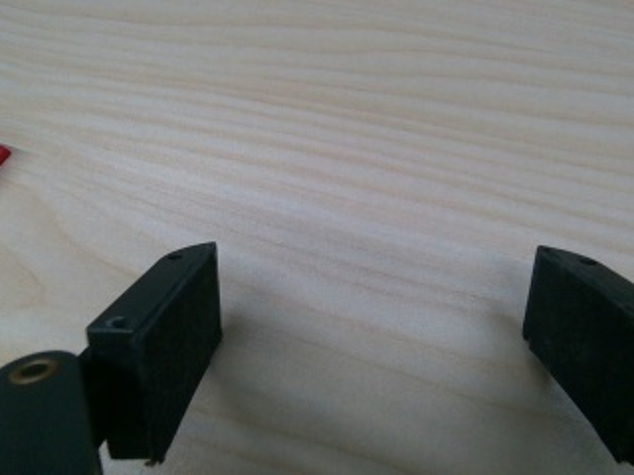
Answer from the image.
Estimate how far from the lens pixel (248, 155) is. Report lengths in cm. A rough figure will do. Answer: 13
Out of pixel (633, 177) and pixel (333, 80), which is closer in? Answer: pixel (633, 177)
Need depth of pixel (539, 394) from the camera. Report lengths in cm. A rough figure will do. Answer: 9
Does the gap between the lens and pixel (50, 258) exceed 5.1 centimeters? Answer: Yes
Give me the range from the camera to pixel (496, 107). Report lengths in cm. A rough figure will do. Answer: 14
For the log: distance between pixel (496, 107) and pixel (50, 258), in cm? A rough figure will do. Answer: 14
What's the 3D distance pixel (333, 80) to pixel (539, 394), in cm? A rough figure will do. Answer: 11
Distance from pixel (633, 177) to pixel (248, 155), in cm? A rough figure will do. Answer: 11
